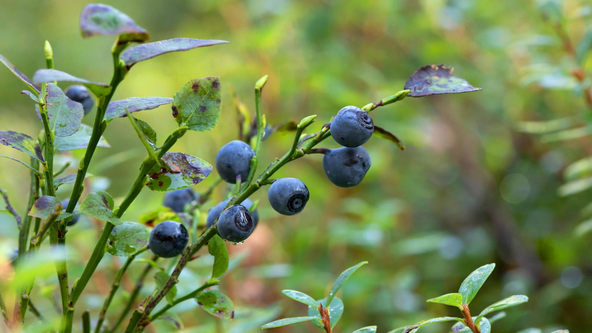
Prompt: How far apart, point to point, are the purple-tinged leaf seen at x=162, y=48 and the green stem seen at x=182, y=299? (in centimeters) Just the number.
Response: 5.5

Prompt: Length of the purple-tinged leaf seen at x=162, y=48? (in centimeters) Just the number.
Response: 1.8

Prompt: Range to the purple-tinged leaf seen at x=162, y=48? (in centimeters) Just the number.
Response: 10.4

